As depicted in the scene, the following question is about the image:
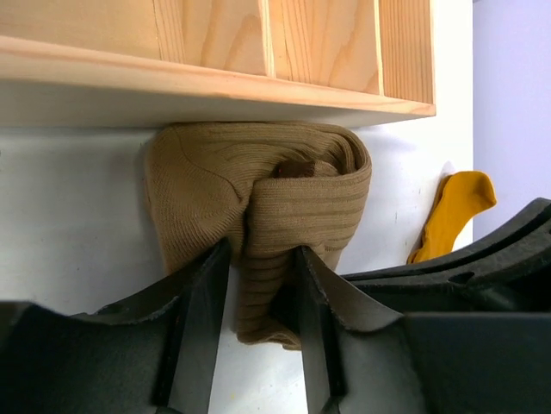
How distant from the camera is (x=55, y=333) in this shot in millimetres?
39

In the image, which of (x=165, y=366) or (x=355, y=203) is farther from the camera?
(x=355, y=203)

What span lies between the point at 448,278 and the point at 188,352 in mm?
92

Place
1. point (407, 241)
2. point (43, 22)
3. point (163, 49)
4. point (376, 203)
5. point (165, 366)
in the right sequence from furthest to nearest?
1. point (407, 241)
2. point (376, 203)
3. point (163, 49)
4. point (43, 22)
5. point (165, 366)

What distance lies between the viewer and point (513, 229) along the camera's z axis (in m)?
0.13

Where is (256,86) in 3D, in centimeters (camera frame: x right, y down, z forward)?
(-0.5, -3.3, 9.2)

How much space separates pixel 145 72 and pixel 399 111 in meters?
0.13

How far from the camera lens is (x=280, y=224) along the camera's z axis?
13.7 centimetres

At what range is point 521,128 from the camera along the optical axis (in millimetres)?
493

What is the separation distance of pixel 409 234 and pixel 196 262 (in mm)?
259

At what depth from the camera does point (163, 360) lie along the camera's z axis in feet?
0.21

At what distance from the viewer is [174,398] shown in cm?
7.5

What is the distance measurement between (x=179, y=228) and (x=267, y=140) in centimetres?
5.1

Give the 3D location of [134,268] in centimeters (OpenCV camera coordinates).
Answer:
(-5.2, 2.2, 12.4)

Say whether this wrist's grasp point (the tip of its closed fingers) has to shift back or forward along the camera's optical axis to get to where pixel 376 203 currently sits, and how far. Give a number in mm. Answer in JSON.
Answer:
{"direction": "forward", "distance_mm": 119}

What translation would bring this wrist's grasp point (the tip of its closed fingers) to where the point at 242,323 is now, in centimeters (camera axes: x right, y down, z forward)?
(-0.8, 3.3, 0.2)

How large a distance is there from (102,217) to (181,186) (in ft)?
0.09

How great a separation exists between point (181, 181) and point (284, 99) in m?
0.05

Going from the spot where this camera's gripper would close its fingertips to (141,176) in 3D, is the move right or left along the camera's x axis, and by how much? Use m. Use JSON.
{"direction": "left", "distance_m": 0.044}

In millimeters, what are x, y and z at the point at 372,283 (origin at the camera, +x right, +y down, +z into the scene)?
(40, 30, 137)

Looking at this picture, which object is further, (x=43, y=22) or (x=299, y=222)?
(x=299, y=222)

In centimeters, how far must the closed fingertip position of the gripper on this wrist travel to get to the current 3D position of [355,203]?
4.7

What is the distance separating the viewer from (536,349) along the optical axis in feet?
0.10

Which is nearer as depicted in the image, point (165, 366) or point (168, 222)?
point (165, 366)

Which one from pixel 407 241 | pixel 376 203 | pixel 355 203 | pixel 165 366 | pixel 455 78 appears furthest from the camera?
pixel 455 78

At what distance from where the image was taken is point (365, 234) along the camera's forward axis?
0.840 ft

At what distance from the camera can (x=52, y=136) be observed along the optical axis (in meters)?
0.10
